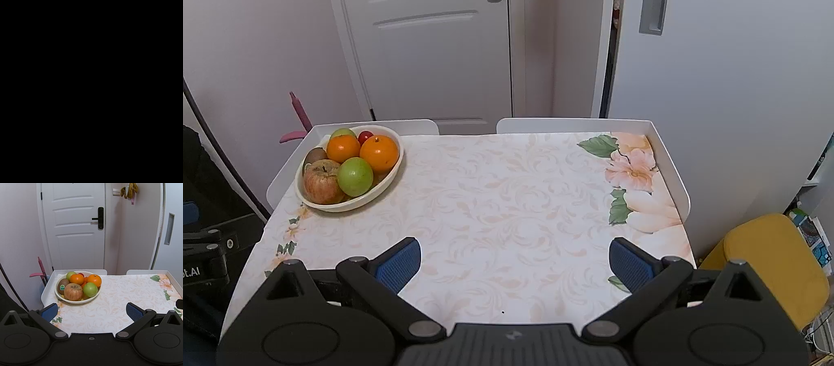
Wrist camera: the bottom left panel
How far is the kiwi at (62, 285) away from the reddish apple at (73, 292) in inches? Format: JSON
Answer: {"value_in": 3.0}
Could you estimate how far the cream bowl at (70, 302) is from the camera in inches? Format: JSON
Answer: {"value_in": 14.2}
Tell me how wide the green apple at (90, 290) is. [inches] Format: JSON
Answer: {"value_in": 2.0}
